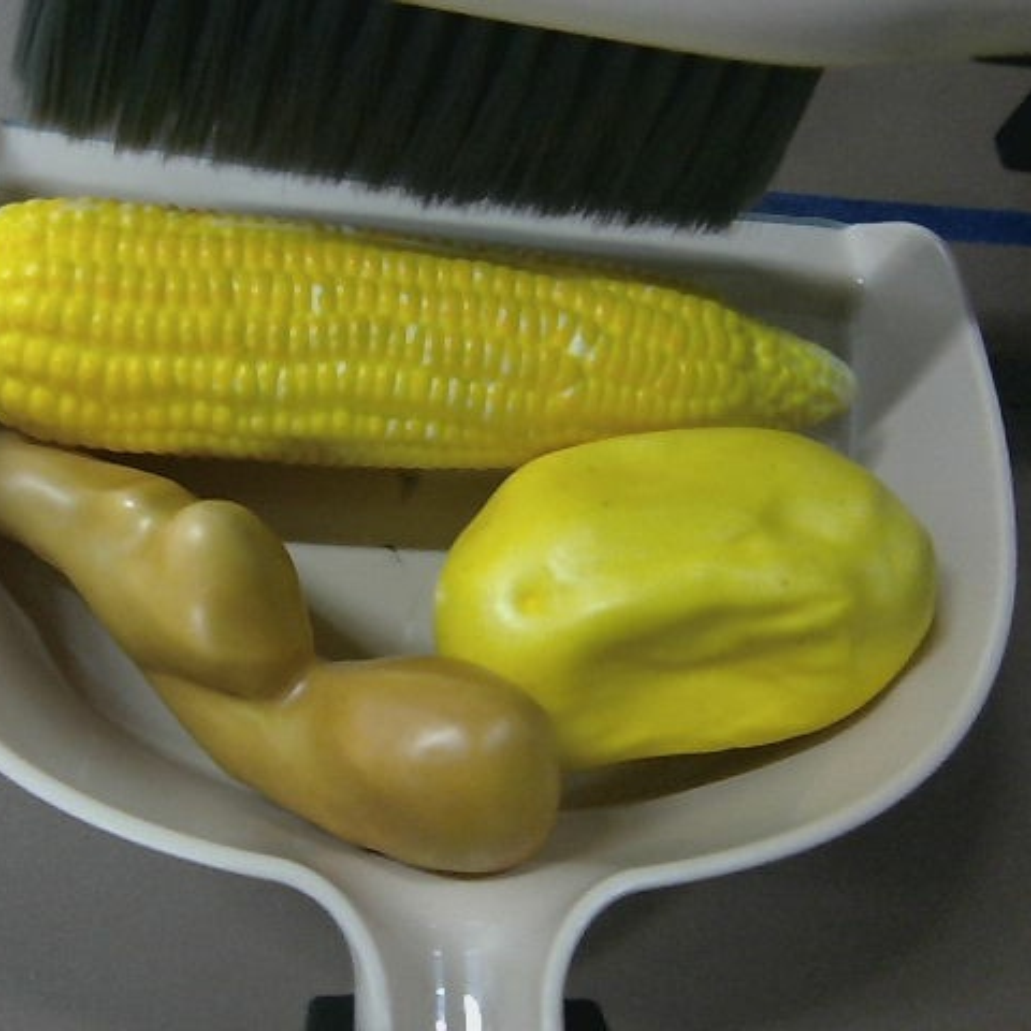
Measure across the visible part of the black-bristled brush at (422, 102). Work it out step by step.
True size ≈ 13.5 cm
Opposite edges: (18, 37), (779, 160)
Apparent size = √((779 − 18)² + (160 − 37)²) = 771 px
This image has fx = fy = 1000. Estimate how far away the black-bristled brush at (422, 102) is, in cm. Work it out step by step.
Depth = focal length × true size / apparent size = 1000 × 13.5 / 771 = 17.5 cm
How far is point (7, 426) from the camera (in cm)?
20.1
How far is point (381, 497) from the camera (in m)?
0.22
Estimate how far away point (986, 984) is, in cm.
22.0
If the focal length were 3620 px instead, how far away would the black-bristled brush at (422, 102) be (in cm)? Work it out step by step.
Depth = focal length × true size / apparent size = 3620 × 13.5 / 771 = 63.4 cm
